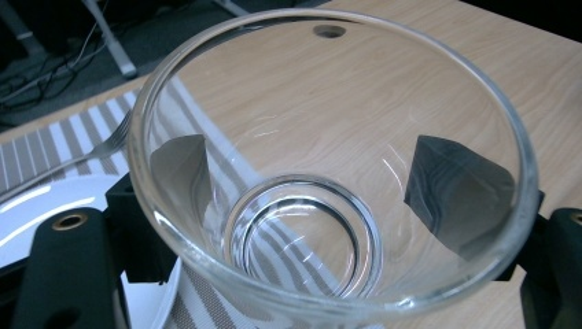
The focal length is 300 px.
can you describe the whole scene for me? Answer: a clear, empty glass is held between two dark gripper fingers above a light wooden table. under it there's a grey and white striped placemat, with a white plate and a fork off to the left. some cables and what look like metal table legs show on the dark floor in the background.
Check whether the distance from the camera to the fork at (110, 144) exceeds 20 cm. True or false? Answer: true
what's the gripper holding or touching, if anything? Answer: it's holding a clear, empty glass.
Need depth of the point at (32, 126) from the camera. Answer in centimeters. Round it. Answer: 34 cm
How far is the point at (490, 59) from where the picture was taken in centimeters? Round it. Answer: 41 cm
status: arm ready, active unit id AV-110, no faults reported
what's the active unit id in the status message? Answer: AV-110
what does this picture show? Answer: it shows a gripper with a clear glass between its fingers, over a wooden table with a striped placemat, a white plate and a fork.
